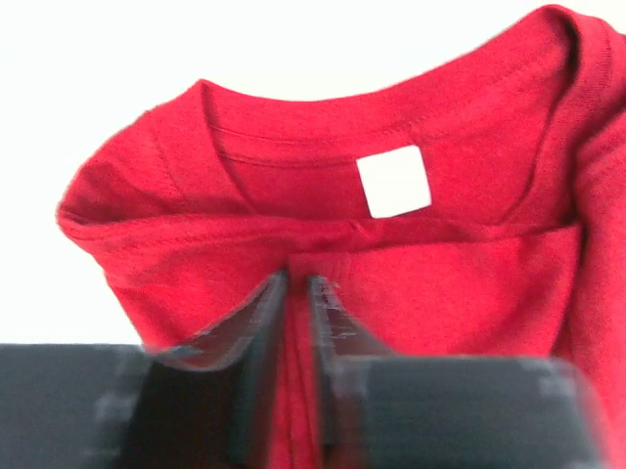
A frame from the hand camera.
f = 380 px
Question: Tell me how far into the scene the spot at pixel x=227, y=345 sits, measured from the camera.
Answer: Roughly 79 millimeters from the viewpoint.

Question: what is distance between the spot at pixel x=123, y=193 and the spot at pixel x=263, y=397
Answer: ~99 millimeters

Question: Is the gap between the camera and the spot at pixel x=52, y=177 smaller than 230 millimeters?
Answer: Yes

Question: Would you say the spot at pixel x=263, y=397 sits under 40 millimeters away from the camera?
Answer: No

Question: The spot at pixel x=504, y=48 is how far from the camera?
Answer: Estimated at 159 millimeters.

